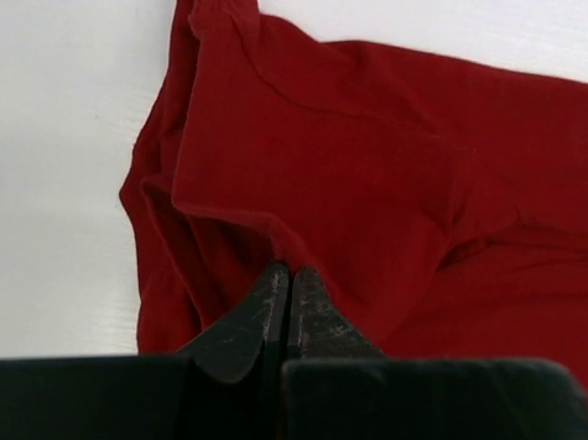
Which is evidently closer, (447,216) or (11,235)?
(447,216)

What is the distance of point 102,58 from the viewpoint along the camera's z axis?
10.81 inches

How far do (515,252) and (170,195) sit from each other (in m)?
0.199

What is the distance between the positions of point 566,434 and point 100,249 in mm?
281

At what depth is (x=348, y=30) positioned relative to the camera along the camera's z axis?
0.906 ft

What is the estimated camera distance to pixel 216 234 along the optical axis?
0.791 ft

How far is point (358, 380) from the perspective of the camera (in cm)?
3.3

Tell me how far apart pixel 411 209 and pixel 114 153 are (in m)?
0.169

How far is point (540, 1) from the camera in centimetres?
27.8

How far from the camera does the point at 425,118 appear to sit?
0.268 m

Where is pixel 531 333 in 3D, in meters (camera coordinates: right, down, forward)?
(0.142, 0.068, 0.282)

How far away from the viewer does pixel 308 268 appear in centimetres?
13.7

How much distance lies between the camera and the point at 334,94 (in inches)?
10.64

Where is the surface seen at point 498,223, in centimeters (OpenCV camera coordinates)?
(11.5, 0.2, 26.7)

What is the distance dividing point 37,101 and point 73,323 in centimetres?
12.7

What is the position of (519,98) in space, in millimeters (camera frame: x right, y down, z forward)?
(133, -72, 279)

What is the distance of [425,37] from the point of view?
10.92 inches

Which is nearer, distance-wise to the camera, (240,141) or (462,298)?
(240,141)

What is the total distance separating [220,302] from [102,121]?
0.415 ft

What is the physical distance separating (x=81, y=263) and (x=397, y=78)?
209 millimetres
